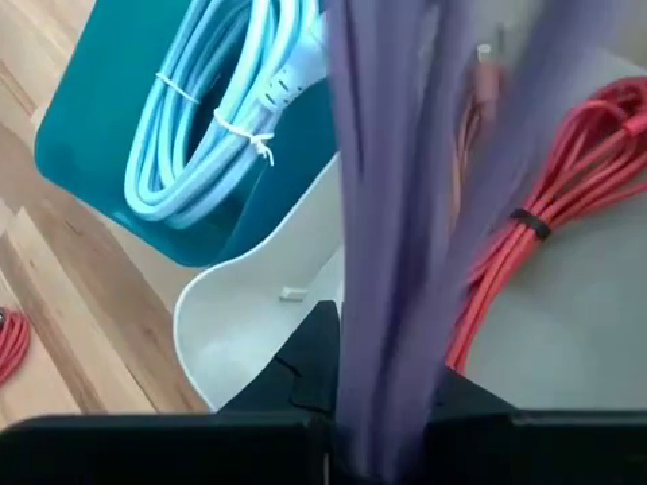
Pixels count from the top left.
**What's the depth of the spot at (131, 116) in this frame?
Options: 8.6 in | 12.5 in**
8.6 in

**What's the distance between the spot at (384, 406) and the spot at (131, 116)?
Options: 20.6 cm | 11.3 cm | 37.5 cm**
20.6 cm

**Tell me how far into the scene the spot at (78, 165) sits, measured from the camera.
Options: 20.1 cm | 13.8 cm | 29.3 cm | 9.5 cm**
20.1 cm

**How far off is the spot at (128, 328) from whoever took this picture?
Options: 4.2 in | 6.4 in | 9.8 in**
9.8 in

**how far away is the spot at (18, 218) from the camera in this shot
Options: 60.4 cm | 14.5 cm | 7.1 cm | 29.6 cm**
29.6 cm

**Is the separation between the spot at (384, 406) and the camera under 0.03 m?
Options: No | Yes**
No

